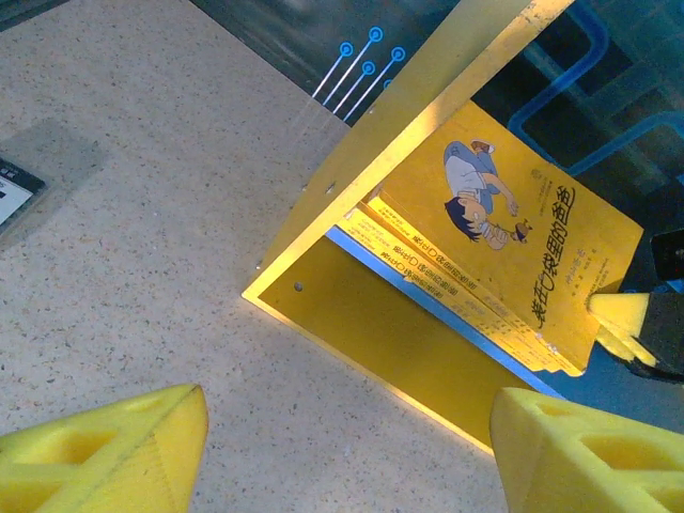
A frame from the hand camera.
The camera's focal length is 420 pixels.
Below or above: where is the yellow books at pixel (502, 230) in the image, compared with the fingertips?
The yellow books at pixel (502, 230) appears above the fingertips in the image.
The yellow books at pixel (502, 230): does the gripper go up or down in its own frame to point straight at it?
The gripper should go down.
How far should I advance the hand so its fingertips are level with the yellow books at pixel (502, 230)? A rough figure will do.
Still 22 cm.
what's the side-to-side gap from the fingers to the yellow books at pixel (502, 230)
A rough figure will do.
Approximately 12 cm right.
